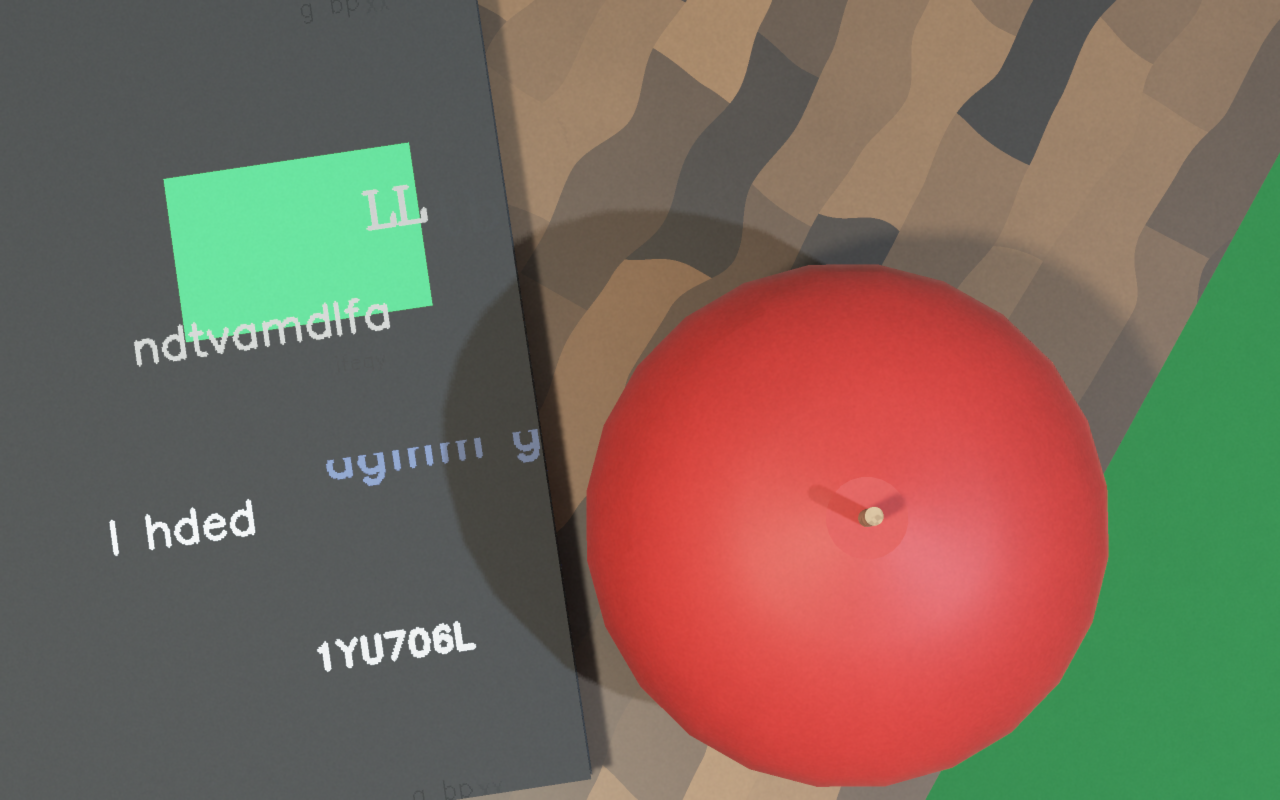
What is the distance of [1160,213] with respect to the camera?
41.4 centimetres

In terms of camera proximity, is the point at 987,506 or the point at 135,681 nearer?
the point at 987,506

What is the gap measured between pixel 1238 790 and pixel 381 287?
98.2 centimetres

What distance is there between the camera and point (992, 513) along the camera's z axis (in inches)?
13.38

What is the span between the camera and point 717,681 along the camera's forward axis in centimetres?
34.7

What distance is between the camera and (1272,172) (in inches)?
51.67

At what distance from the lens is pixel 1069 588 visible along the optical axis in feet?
1.15

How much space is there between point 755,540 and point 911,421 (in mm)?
27

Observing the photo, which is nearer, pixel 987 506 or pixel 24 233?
pixel 987 506

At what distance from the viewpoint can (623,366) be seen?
16.21 inches

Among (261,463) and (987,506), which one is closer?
(987,506)

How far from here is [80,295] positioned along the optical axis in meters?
0.40

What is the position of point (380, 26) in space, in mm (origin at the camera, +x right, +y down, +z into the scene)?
(-43, -62, 405)

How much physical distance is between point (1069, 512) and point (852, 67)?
10.2 centimetres

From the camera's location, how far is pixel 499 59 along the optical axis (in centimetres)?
41.6

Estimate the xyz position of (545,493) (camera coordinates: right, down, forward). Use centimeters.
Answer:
(-1.5, 1.5, 39.9)

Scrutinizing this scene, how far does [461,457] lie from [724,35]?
0.09m

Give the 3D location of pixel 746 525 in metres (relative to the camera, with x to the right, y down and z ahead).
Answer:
(0.015, 0.017, 0.339)

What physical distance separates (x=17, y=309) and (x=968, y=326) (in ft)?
0.52

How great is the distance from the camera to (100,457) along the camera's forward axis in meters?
0.40

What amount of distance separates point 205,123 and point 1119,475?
37.72 inches
